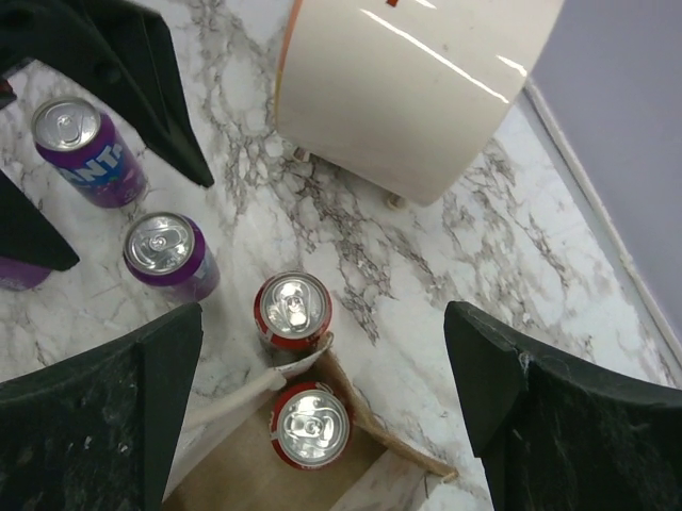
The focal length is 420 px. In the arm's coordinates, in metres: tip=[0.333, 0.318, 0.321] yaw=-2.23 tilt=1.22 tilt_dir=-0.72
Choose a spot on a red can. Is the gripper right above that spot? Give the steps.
Red can: at (311, 425)
Spot straight below the gripper: (284, 369)
Gap right in the picture ~ 0.017 m
Gap up in the picture ~ -0.049 m
Picture right, in the arm's axes = (cos(yaw), sin(yaw)) = (cos(-2.23), sin(-2.23)) = (-0.612, -0.790)
Picture up, in the arm's axes = (-sin(yaw), cos(yaw)) = (0.790, -0.612)
Move = gap right * picture right + gap up * picture up = 0.017 * (-0.612, -0.790) + (-0.049) * (0.790, -0.612) = (-0.049, 0.017) m
Goal = tip + move = (0.333, 0.318) + (-0.049, 0.017) = (0.284, 0.335) m
Distance to move = sqrt((-0.049)**2 + 0.017**2) = 0.052 m
Lined up (within 0.02 m)? 0.052 >= 0.02, so no
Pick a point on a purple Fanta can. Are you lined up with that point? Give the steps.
Purple Fanta can: at (17, 276)
Spot straight below the gripper: (284, 369)
Gap right in the picture ~ -0.246 m
Gap up in the picture ~ 0.079 m
Picture right, in the arm's axes = (cos(yaw), sin(yaw)) = (cos(-2.23), sin(-2.23)) = (-0.612, -0.790)
Picture up, in the arm's axes = (-sin(yaw), cos(yaw)) = (0.790, -0.612)
Move = gap right * picture right + gap up * picture up = -0.246 * (-0.612, -0.790) + 0.079 * (0.790, -0.612) = (0.213, 0.146) m
Goal = tip + move = (0.333, 0.318) + (0.213, 0.146) = (0.546, 0.464) m
Distance to move = sqrt(0.213**2 + 0.146**2) = 0.258 m
Lined up (within 0.02 m)? 0.258 >= 0.02, so no
